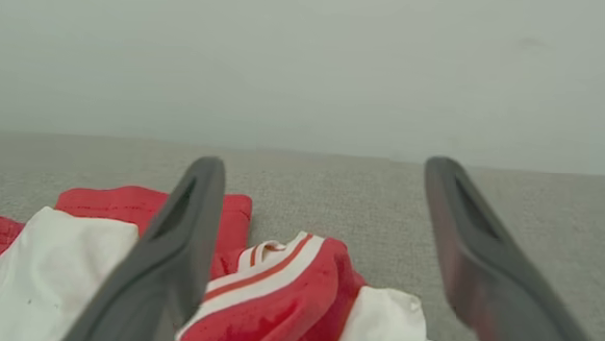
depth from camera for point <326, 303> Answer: 22.9 centimetres from the camera.
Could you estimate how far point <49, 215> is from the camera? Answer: 28.6 centimetres, roughly.
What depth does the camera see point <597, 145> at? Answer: The depth is 60.6 centimetres.
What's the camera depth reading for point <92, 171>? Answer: Close to 43.6 centimetres.
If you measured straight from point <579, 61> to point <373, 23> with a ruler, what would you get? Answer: It's about 24.1 centimetres.
